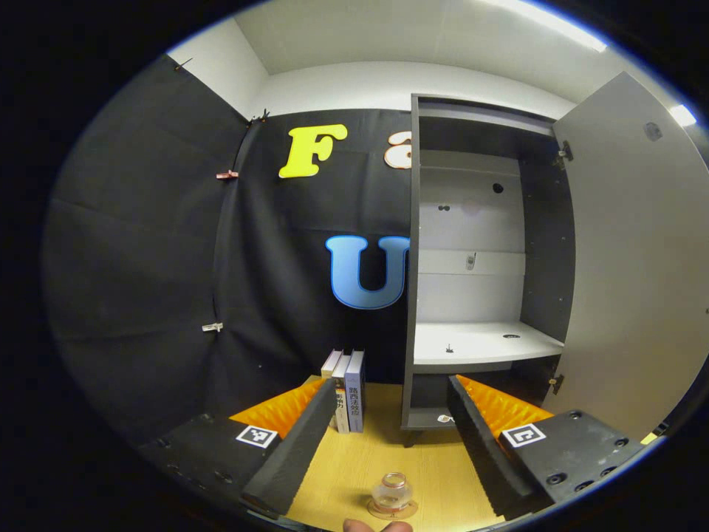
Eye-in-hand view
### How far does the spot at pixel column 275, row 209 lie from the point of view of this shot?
Roughly 915mm

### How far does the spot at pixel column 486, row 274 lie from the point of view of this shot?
Roughly 616mm

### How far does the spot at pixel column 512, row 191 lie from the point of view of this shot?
Roughly 599mm

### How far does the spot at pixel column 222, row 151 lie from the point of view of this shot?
Roughly 836mm

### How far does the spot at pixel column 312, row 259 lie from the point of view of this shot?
Roughly 892mm

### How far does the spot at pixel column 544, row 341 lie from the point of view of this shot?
Roughly 380mm

